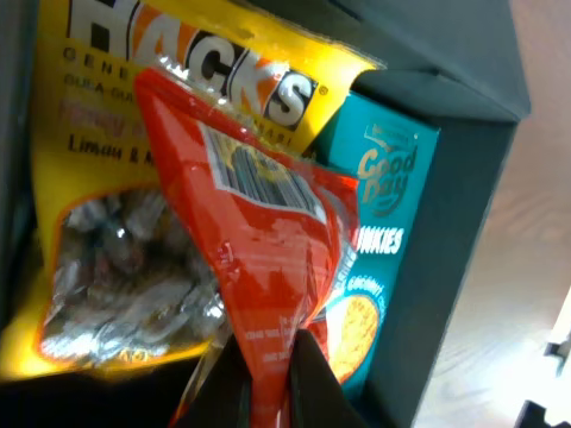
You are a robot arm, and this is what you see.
Please tell me whether the point at <477, 256> or the point at <154, 207> is farther from the camera.

The point at <477, 256>

More than 20 cm between the camera and the point at <159, 64>? Write 1 for yes and 0 for no.

0

Estimate the camera's range to the point at <36, 409>.

About 13.4 cm

